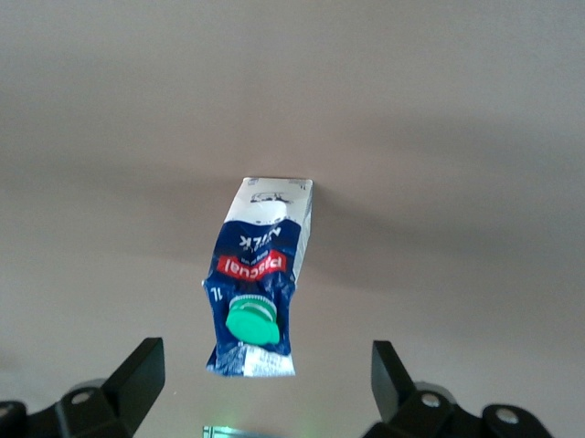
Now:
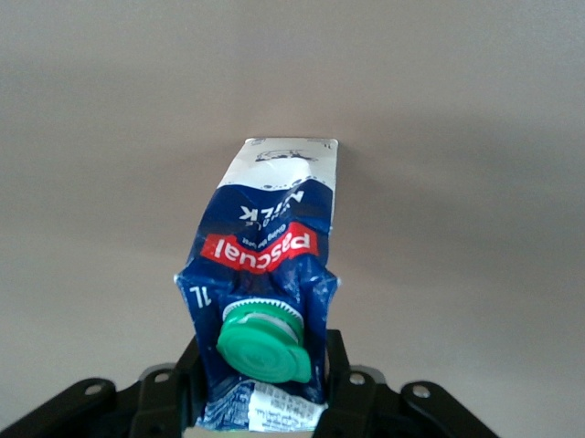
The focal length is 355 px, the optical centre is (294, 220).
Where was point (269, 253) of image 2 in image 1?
[257, 268]
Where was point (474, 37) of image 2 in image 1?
[410, 114]
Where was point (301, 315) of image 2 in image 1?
[274, 305]
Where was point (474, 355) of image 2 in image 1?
[421, 348]
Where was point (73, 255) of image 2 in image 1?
[103, 258]
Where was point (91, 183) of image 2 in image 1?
[123, 204]
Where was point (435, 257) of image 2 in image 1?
[387, 269]
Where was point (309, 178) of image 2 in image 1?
[285, 218]
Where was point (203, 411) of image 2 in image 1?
[214, 361]
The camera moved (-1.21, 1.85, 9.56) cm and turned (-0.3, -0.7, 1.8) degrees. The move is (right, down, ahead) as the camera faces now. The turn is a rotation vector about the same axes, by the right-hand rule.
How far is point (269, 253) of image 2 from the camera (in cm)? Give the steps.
In image 1: (257, 268)
Lens distortion: small
Without the rotation = (257, 268) rotated by (0.3, 0.7, -1.8) degrees = (263, 267)
Disparity in y = 267 − 253 = 14 px
Pixels from centre = 267 − 220 = 47 px
Depth = (focal length × move down − pixels from centre × move ahead) / disparity = (355 × 1.85 − 47 × 9.56) / 14 = (656.75 − 449.32) / 14 = 207.43 / 14 = 14.8 cm
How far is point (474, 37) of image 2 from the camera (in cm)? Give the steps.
In image 1: (410, 114)
Lens distortion: small
Without the rotation = (410, 114) rotated by (0.3, 0.7, -1.8) degrees = (412, 108)
Disparity in y = 108 − 37 = 71 px
Pixels from centre = 108 − 220 = -112 px
Depth = (focal length × move down − pixels from centre × move ahead) / disparity = (355 × 1.85 − (-112) × 9.56) / 71 = (656.75 − (-1070.72)) / 71 = 1727.47 / 71 = 24.3 cm
